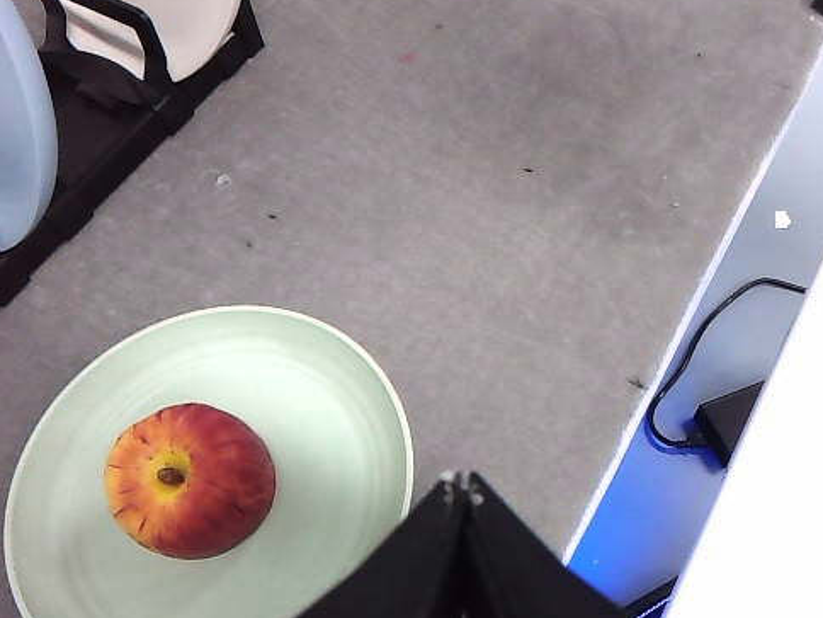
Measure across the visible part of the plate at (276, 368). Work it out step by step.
Real size ≈ 20.3 cm
Endpoints: (12, 485), (411, 470)
Size in the image = √((411 − 12)² + (485 − 470)²) = 399 px
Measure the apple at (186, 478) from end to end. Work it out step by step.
Real size ≈ 7.3 cm
Endpoints: (133, 425), (245, 537)
Size in the image = √((245 − 133)² + (537 − 425)²) = 158 px
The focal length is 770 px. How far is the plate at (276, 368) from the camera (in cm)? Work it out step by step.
Depth = focal length × real size / size in the image = 770 × 20.3 / 399 = 39.2 cm
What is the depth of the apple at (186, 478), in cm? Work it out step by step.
Depth = focal length × real size / size in the image = 770 × 7.3 / 158 = 35.6 cm
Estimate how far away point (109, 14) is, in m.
0.485
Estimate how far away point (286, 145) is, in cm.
51.6
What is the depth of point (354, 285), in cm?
46.2
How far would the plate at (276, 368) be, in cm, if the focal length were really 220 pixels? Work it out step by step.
Depth = focal length × real size / size in the image = 220 × 20.3 / 399 = 11.2 cm
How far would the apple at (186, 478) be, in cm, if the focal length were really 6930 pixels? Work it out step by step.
Depth = focal length × real size / size in the image = 6930 × 7.3 / 158 = 320.2 cm
